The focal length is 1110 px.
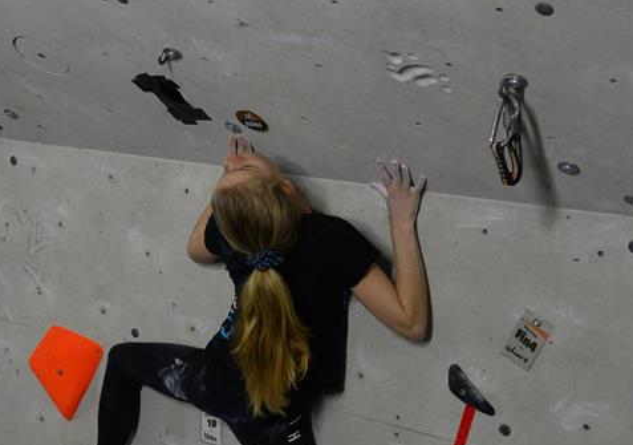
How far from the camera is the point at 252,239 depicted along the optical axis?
79.2 inches

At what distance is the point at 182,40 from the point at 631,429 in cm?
98

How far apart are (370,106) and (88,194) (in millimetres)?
919

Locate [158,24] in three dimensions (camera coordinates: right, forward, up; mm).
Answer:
(-257, 1817, 319)

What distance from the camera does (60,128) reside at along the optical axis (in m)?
2.41

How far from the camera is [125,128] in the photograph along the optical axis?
2267 mm

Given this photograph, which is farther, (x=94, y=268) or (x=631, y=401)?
(x=94, y=268)

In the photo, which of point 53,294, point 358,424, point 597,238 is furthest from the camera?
point 53,294

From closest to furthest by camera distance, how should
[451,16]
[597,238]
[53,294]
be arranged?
1. [451,16]
2. [597,238]
3. [53,294]

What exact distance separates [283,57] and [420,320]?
1.79 ft

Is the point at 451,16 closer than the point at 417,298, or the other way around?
the point at 451,16

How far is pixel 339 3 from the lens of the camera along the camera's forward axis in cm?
155

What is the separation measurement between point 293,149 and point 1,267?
1.01 m

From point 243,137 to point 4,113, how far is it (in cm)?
70

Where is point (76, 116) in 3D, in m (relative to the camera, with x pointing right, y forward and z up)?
(-0.50, 2.32, 0.22)

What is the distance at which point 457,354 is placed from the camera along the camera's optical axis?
2027 mm

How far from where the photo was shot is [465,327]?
201 centimetres

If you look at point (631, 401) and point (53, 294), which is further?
point (53, 294)

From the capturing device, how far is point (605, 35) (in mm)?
1426

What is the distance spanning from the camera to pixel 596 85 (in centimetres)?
153

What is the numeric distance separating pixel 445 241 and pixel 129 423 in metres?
0.92

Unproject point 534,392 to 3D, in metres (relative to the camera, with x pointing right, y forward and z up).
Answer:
(0.38, 1.96, -0.30)

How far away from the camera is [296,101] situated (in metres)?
1.87
